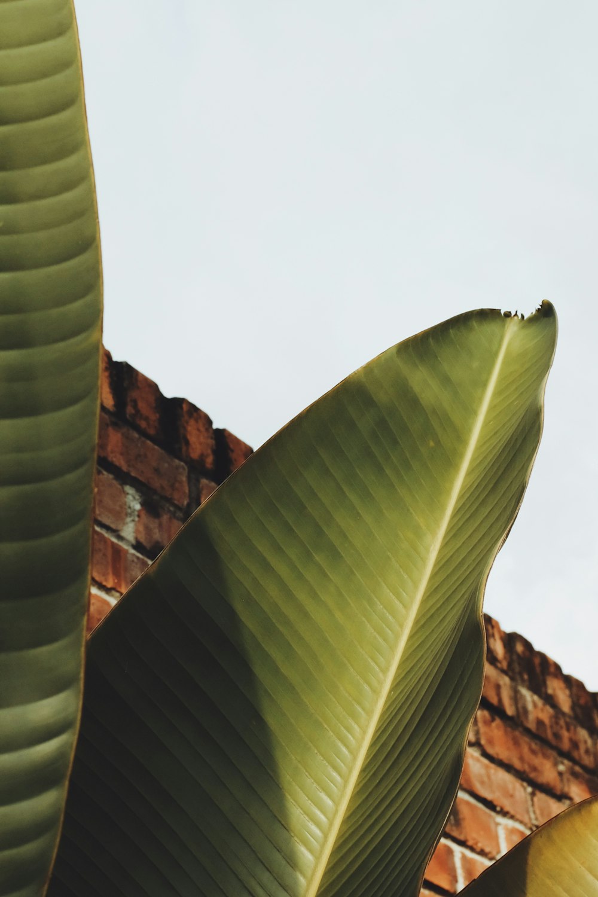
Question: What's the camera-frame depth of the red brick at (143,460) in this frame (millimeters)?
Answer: ~2050 millimeters.

